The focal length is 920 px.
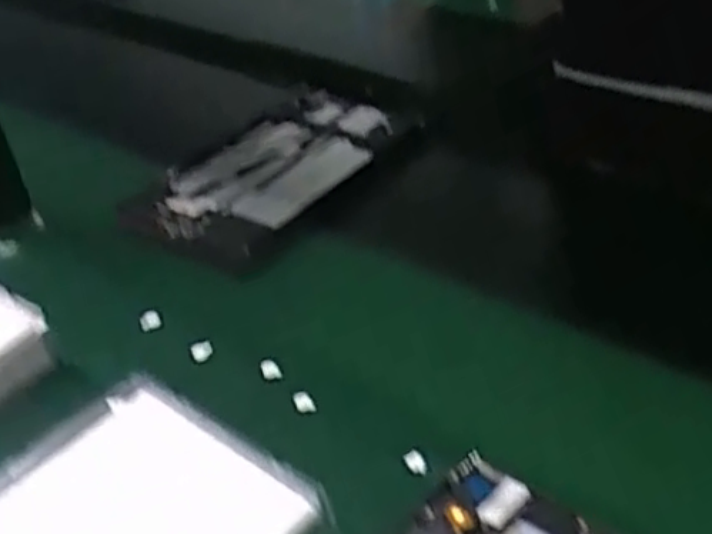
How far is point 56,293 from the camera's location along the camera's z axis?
68.3 centimetres

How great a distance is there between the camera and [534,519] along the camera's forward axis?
0.38m

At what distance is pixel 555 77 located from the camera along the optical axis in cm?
70.8

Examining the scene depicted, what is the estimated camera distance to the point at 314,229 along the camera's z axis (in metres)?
0.71

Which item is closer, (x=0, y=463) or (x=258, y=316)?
(x=0, y=463)

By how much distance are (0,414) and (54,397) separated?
33mm

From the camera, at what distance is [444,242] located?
0.76 m

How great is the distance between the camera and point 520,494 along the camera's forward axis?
38.5 cm

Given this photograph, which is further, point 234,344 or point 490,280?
point 490,280

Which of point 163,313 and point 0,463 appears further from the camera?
point 163,313

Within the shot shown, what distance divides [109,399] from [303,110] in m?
0.39

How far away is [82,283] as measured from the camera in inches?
27.36

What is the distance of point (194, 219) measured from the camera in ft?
2.41

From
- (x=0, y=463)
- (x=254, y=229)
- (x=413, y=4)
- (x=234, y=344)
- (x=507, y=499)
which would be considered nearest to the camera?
(x=507, y=499)

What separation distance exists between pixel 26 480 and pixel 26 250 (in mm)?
245

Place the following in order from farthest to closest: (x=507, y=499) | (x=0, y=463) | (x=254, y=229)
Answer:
(x=254, y=229), (x=0, y=463), (x=507, y=499)

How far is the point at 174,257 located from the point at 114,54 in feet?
1.64

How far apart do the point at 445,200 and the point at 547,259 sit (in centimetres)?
9.6

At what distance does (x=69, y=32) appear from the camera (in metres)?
1.18

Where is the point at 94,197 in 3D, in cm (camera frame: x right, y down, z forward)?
(-26.4, -7.0, 94.2)

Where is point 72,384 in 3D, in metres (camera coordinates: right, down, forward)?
(-0.184, 0.076, 0.604)

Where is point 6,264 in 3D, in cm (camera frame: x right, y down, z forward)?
(-26.5, -0.2, 70.8)

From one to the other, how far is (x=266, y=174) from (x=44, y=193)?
28.4 centimetres
